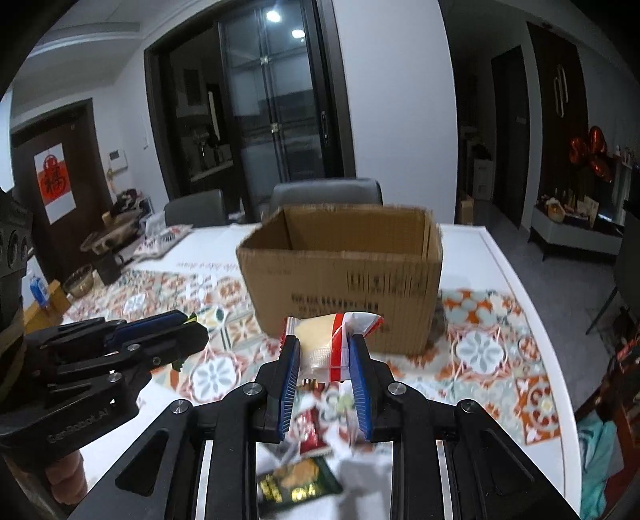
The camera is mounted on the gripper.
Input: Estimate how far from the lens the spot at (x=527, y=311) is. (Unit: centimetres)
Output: I'd say 31.5 cm.
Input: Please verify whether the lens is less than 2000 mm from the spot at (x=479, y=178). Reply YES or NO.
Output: NO.
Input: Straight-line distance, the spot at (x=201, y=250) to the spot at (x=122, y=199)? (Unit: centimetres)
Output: Roughly 182.1 cm in a straight line.
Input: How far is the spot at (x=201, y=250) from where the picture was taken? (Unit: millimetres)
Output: It's about 687 mm away.
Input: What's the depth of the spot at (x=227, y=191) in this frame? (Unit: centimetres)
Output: Roughly 246.0 cm from the viewpoint.
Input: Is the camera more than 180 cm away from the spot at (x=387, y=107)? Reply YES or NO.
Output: NO.
